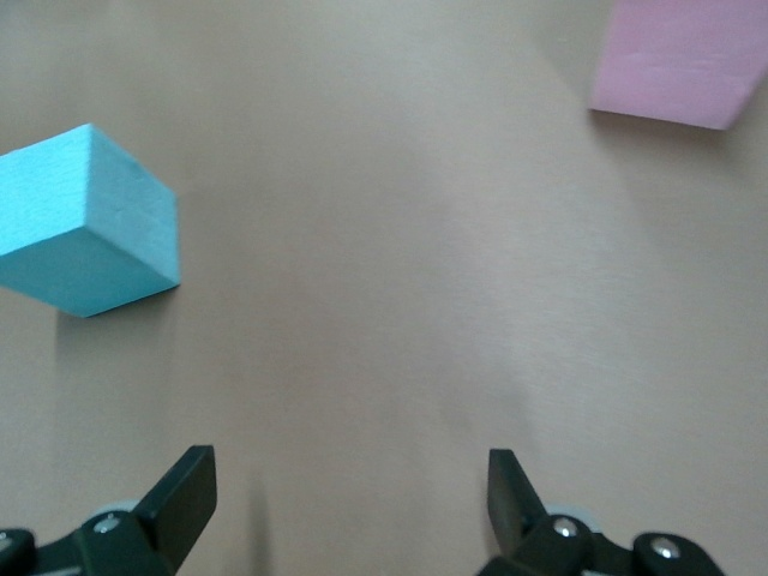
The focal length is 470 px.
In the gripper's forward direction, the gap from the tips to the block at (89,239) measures 4.4 centimeters.
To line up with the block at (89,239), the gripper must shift left.
